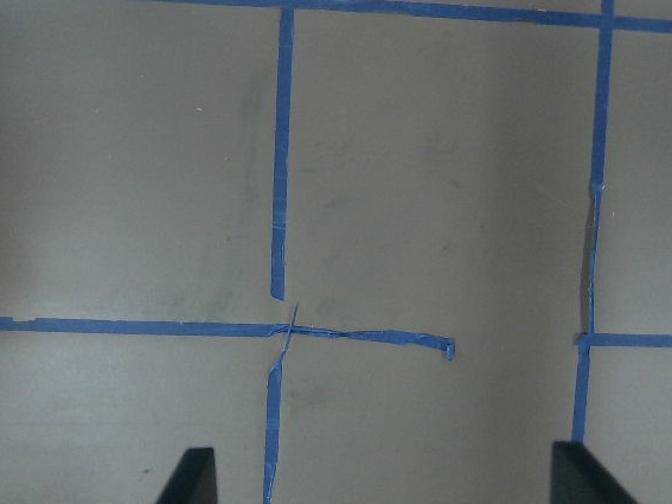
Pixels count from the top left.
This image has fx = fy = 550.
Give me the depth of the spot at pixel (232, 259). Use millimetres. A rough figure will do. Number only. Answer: 399
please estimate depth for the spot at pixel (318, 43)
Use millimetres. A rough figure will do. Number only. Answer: 393
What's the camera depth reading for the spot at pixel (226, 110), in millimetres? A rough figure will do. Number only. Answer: 393
